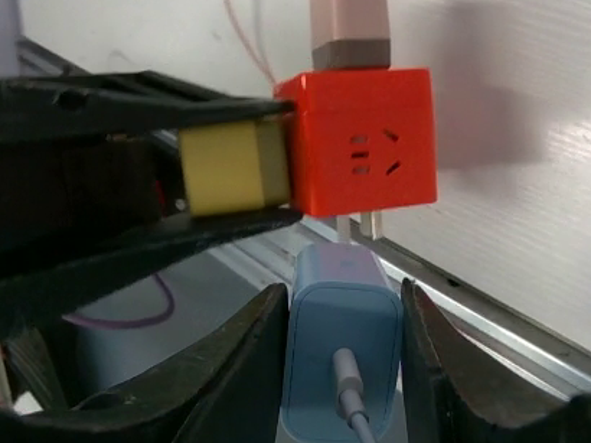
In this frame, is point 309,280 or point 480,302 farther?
point 480,302

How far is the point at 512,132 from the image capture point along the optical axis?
27.0 cm

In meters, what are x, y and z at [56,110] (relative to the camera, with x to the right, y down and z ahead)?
(-0.083, -0.039, 0.207)

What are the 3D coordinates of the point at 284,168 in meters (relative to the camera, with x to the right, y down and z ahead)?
(-0.004, -0.023, 0.249)

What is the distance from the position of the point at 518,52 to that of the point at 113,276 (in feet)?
0.668

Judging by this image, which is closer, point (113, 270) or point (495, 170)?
point (113, 270)

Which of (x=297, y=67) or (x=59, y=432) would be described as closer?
(x=59, y=432)

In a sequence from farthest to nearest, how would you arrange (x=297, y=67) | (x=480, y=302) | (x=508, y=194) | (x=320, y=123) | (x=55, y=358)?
(x=55, y=358) > (x=297, y=67) > (x=480, y=302) > (x=508, y=194) > (x=320, y=123)

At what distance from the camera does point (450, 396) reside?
75 mm

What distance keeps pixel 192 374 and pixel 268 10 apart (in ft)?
1.092

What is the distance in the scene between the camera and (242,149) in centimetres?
24.2

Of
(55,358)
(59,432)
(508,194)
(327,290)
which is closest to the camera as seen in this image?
(59,432)

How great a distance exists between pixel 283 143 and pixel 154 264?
7.3 cm

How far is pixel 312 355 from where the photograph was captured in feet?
0.439

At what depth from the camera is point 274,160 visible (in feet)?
0.810

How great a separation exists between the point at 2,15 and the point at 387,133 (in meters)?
0.633

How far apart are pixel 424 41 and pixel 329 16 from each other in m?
0.084

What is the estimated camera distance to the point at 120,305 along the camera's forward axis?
0.714 metres

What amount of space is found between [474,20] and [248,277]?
0.934 ft

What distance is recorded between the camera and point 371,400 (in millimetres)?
135

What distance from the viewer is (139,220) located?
26.8cm

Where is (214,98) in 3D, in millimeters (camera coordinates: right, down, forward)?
(-34, -53, 250)

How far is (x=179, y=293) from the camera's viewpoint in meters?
0.588
